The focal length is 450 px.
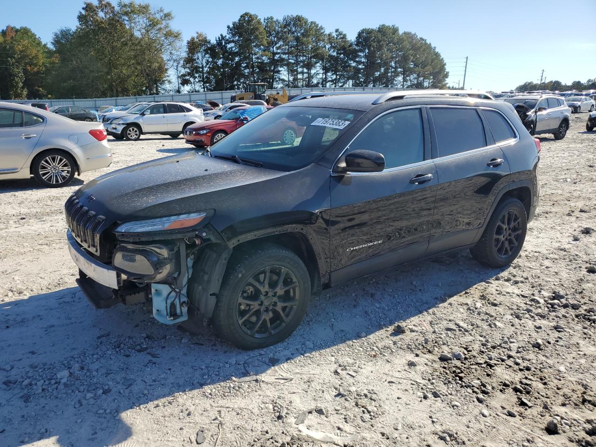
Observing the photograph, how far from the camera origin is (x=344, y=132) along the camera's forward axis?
12.2ft

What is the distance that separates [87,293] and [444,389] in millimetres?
2633

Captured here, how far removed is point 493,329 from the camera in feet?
12.6

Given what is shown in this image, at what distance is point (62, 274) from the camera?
4.79 meters

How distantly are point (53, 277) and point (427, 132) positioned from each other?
4036mm

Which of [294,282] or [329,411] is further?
[294,282]

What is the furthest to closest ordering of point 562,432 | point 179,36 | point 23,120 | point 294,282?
point 179,36
point 23,120
point 294,282
point 562,432

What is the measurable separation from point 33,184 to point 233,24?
74102 millimetres

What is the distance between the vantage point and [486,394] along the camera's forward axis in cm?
301

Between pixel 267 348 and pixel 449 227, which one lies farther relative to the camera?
pixel 449 227

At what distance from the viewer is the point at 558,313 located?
13.6 ft

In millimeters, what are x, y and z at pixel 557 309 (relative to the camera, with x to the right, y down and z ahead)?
(2405, 797, 4203)

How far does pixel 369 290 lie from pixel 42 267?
3.55 m

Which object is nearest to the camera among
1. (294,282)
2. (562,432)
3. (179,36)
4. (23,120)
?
(562,432)

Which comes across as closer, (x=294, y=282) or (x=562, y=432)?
(x=562, y=432)

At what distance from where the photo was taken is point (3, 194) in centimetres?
841

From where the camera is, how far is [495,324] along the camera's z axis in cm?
393

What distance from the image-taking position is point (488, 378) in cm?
318

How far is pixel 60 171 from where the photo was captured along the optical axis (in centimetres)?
902

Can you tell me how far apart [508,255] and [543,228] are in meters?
2.00

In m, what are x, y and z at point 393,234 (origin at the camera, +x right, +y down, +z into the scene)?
(0.82, 0.09, 3.90)

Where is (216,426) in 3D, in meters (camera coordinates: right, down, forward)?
(-0.48, 1.19, 2.67)

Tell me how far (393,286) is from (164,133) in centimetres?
1808
